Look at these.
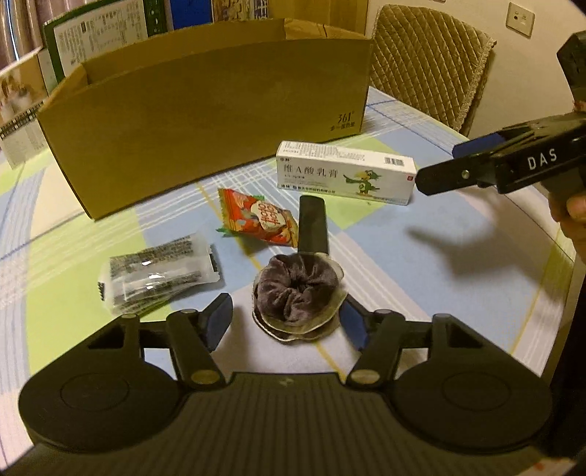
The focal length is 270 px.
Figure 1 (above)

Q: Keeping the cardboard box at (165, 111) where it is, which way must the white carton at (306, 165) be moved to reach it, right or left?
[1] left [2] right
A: 1
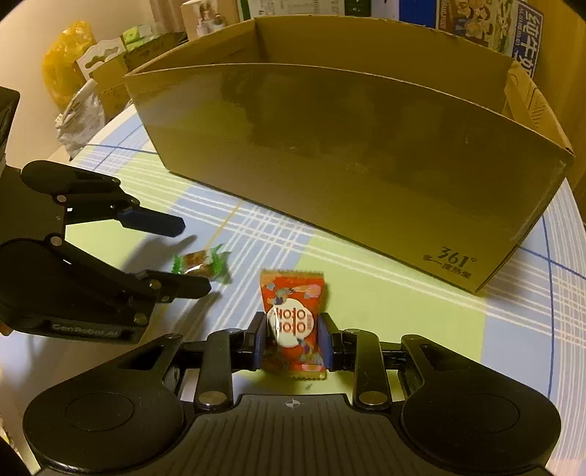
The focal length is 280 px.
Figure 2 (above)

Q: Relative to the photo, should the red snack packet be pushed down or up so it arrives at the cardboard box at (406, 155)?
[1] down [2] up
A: 2
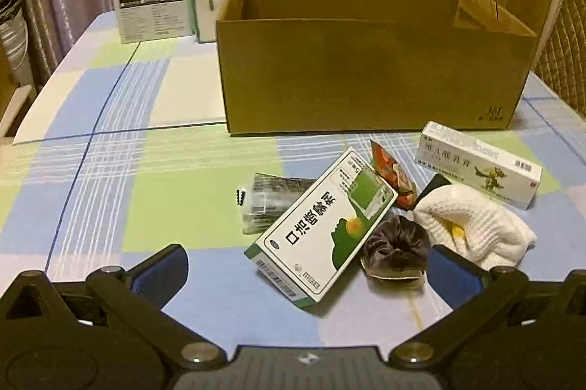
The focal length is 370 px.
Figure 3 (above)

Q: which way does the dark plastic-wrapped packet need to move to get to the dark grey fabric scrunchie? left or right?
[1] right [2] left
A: 1
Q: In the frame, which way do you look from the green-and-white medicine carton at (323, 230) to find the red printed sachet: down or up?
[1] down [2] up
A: 2
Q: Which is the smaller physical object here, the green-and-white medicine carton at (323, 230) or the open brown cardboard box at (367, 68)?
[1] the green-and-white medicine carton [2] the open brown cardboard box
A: 1
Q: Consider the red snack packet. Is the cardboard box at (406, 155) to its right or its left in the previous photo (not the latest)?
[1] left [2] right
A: 2
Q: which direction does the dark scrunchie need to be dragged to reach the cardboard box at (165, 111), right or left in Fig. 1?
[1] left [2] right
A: 1
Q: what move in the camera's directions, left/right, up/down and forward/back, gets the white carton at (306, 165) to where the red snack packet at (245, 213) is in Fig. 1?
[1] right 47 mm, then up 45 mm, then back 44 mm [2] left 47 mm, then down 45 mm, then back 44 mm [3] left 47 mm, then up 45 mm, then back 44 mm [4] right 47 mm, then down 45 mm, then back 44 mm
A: 2
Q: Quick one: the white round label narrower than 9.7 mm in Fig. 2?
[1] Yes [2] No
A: 2
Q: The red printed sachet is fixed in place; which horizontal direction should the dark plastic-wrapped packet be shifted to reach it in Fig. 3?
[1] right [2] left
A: 1
